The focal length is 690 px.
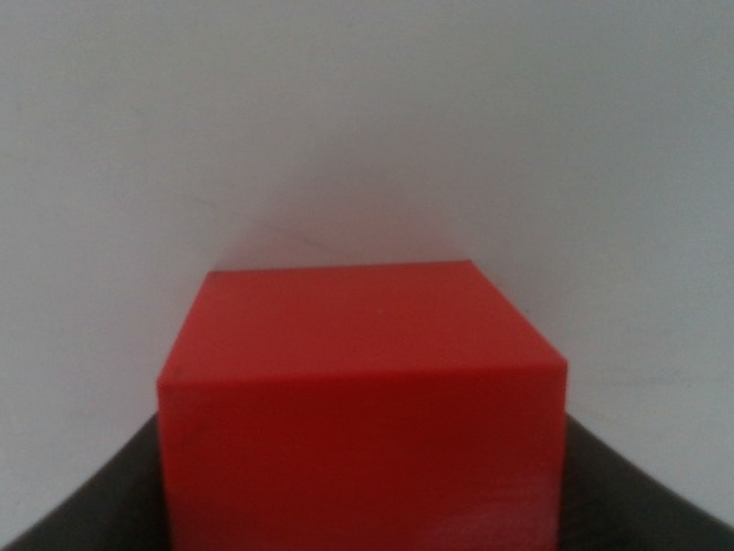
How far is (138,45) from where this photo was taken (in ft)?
0.379

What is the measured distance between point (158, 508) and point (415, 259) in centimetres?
6.4

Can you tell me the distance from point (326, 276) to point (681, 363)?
7.4 centimetres

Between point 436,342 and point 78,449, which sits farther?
point 78,449

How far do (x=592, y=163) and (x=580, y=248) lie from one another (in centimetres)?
1.6

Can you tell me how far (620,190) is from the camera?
129mm

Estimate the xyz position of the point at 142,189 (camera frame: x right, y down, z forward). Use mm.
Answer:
(-40, -15, 122)

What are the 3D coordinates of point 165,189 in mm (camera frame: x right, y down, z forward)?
(-36, -15, 123)

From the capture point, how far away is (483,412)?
90 millimetres

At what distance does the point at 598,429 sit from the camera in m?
0.144

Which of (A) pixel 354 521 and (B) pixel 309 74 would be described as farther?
(B) pixel 309 74

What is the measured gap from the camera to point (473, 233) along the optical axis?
0.425ft

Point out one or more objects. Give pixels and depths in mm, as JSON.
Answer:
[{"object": "red cube", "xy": [363, 404], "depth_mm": 88}]

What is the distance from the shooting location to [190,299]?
0.422 feet

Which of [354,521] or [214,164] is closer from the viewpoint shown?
[354,521]

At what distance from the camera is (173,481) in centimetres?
8.7

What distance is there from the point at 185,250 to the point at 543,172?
0.067m

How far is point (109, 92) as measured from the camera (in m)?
0.117
